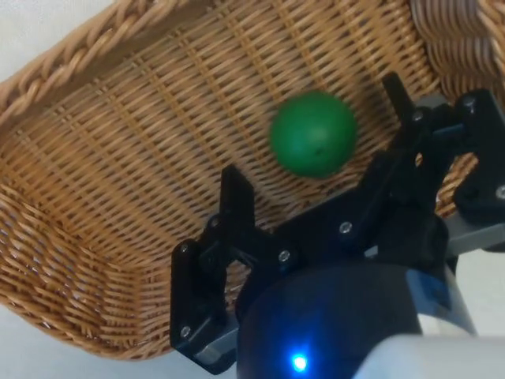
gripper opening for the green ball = 4.4 cm
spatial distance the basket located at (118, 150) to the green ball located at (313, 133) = 11.3 cm
